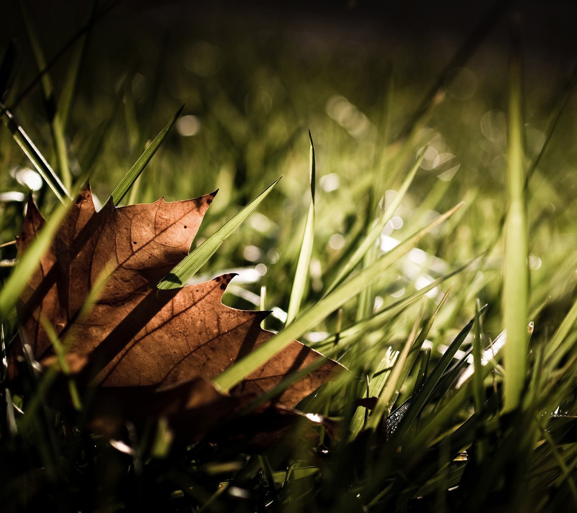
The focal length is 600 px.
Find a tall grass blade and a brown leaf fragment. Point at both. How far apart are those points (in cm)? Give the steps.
Tall grass blade: at (514, 246), depth ≈ 14.4 cm
Brown leaf fragment: at (142, 310), depth ≈ 17.0 cm
Gap across the image ≈ 9.7 cm
Depth gap = 17.0 - 14.4 = 2.6 cm
Total distance = sqrt(gap across the image^2 + depth gap^2) = sqrt(9.7^2 + 2.6^2) = 10.0 cm
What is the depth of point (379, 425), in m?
0.163
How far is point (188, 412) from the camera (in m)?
0.149
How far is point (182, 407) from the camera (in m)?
0.149
